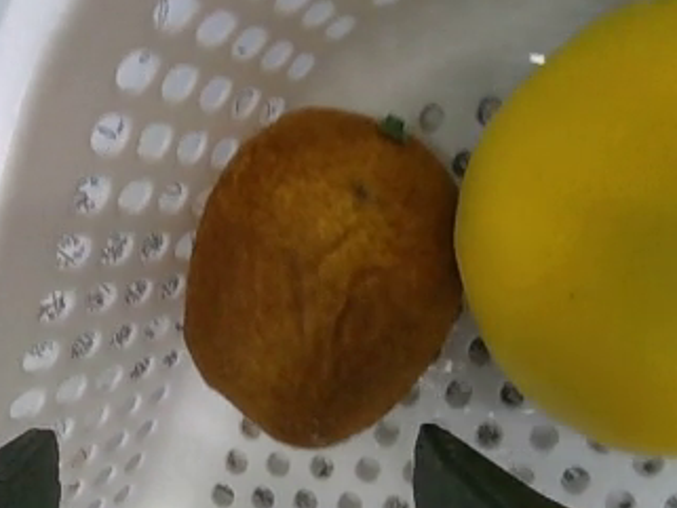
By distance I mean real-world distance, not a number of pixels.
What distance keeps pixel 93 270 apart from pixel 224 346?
2.9 centimetres

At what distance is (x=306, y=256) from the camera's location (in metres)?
0.152

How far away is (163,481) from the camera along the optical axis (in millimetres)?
223

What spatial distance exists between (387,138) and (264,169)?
0.023 meters

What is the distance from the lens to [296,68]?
0.176 m

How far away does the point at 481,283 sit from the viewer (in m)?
0.140

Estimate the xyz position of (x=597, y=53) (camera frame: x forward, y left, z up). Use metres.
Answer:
(0.130, -0.038, 0.029)

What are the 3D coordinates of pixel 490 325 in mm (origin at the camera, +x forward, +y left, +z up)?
(143, -25, -12)

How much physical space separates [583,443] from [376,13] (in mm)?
103

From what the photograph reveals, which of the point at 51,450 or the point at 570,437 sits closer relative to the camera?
the point at 51,450

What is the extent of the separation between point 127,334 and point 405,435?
0.234 feet

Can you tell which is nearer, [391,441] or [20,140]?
[20,140]

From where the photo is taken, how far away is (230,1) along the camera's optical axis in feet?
0.458

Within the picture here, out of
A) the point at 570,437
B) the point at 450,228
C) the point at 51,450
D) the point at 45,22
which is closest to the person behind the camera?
the point at 45,22

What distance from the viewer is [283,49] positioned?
0.546 ft

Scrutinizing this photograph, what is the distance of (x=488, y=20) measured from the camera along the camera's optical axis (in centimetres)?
17.5

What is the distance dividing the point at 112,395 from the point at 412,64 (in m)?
0.098

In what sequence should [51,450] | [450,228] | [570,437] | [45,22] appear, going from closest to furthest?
[45,22] < [51,450] < [450,228] < [570,437]

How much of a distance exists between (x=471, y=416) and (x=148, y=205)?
0.089 meters

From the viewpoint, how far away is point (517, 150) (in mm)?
132

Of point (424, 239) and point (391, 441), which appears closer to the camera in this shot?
point (424, 239)

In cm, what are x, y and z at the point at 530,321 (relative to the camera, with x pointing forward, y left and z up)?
(13.5, -3.0, -1.1)

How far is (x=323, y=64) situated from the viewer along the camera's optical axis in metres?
0.180
